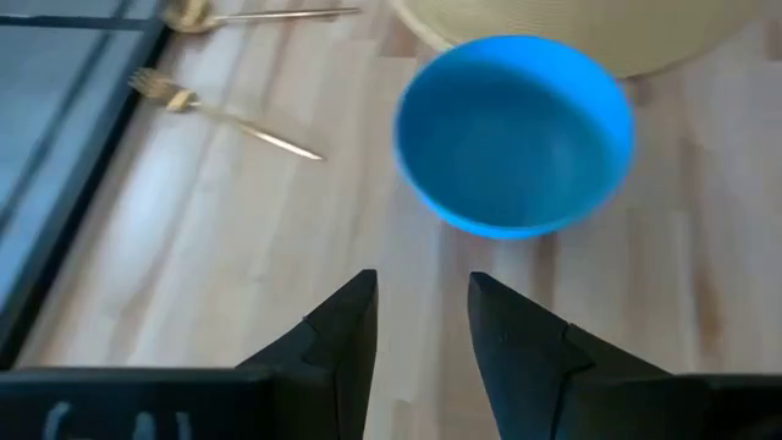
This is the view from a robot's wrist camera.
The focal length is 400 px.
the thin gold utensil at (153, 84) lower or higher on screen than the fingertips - higher
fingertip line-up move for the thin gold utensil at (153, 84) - left: 25.7cm, up: 5.3cm
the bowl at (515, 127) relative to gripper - right: 8.1cm, up: 2.2cm, forward: 21.2cm
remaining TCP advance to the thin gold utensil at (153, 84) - 32.7cm
